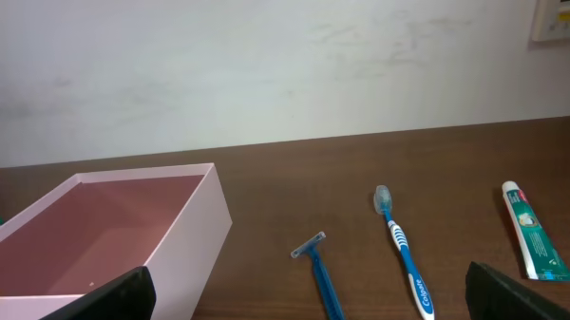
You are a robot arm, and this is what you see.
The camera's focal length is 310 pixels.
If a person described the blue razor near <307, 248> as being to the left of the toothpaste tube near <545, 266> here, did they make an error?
no
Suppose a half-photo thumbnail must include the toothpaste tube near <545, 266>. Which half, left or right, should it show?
right
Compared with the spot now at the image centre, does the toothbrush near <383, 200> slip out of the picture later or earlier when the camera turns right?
later
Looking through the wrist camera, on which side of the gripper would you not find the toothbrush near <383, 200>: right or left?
left
